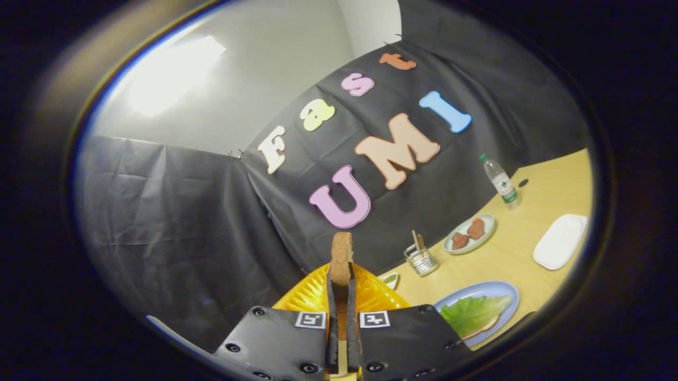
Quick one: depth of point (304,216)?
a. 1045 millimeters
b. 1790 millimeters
a
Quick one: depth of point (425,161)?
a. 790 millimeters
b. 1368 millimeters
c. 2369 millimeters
a
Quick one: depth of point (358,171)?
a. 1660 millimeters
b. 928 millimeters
b
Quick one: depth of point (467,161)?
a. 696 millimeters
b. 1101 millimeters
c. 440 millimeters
a
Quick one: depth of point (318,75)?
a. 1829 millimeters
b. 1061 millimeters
b
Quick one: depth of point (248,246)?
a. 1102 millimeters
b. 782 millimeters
b
